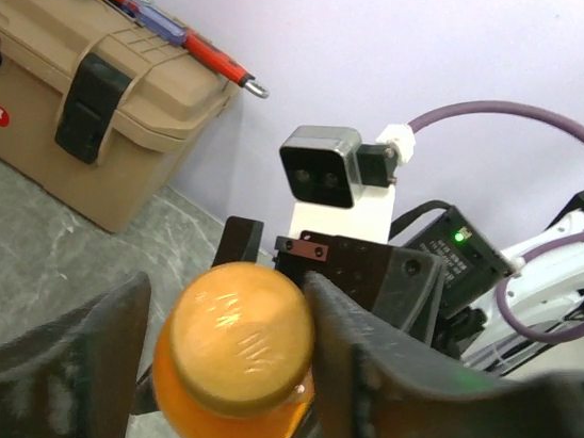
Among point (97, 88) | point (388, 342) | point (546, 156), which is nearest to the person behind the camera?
point (388, 342)

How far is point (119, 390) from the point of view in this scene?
0.11m

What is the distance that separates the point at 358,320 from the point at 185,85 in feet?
1.38

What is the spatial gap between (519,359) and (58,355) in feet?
2.41

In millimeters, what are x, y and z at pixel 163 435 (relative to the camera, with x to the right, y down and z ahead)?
(-119, 201, 412)

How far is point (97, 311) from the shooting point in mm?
99

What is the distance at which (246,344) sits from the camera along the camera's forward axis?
11.5 cm

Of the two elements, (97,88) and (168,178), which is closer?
(97,88)

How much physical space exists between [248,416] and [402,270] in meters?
0.13

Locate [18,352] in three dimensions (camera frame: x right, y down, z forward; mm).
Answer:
(-49, 24, 77)

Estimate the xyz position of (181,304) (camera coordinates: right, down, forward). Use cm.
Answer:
(-3.0, 2.3, 12.0)

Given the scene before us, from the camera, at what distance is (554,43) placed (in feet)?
1.94

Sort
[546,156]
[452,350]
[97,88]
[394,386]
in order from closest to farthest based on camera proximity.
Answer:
[394,386]
[452,350]
[97,88]
[546,156]

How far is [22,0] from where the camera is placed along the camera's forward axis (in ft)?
1.40

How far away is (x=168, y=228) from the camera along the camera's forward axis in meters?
0.63

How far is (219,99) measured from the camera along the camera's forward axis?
1.809ft

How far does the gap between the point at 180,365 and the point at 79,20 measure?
44.6 centimetres

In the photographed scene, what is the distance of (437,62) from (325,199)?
432 millimetres

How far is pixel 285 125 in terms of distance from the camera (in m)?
0.68

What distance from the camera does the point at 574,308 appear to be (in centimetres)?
46.7

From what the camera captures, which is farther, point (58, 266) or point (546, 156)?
point (546, 156)

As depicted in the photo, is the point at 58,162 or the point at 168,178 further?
the point at 168,178

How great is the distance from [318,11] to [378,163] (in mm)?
437
